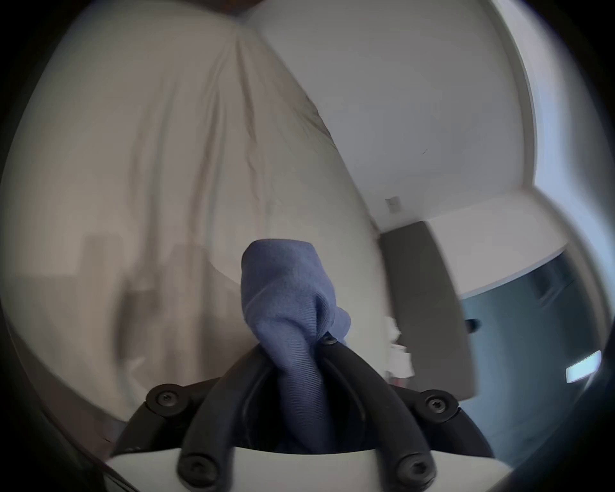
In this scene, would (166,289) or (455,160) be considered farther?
(455,160)

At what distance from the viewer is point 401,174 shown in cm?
130.0

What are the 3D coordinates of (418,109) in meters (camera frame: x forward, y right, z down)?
(0.901, 0.797, -0.992)

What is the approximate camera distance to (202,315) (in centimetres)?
17.1

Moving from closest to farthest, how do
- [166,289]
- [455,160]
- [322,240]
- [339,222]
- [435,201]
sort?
[166,289], [322,240], [339,222], [455,160], [435,201]

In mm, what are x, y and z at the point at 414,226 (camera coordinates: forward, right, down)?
(1527, 997, -195)

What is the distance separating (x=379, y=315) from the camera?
799 mm

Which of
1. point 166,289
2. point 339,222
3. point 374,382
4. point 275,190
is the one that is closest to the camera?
point 374,382

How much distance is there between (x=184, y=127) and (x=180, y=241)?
19.2 cm

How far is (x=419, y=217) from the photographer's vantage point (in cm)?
154.7

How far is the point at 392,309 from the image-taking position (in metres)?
1.145

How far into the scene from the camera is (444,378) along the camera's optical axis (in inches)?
25.29

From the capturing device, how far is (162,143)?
0.170 metres

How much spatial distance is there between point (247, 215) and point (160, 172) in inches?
6.02

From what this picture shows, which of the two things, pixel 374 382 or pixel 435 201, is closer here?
pixel 374 382

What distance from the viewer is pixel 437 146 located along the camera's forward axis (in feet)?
3.480

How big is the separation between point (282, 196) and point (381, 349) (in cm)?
73.1

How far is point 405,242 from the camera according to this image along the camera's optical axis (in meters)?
1.474

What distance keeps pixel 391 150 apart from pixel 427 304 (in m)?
1.150

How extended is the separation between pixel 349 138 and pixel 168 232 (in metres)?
1.356

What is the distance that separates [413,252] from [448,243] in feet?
1.122

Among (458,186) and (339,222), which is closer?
(339,222)

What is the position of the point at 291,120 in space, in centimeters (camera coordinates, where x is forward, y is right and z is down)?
(67.2, -7.1, -55.4)
